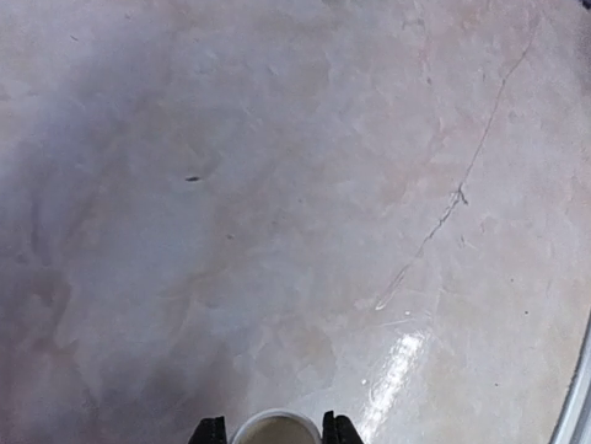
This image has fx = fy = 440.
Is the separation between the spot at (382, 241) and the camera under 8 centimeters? No
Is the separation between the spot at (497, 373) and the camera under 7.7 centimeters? No
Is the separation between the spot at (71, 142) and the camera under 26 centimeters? Yes
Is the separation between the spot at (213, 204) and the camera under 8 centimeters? No
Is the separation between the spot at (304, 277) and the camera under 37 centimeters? Yes
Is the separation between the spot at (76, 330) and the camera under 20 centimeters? Yes
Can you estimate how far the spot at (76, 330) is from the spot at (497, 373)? 17.4 centimeters
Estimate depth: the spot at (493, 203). 19.4 centimeters
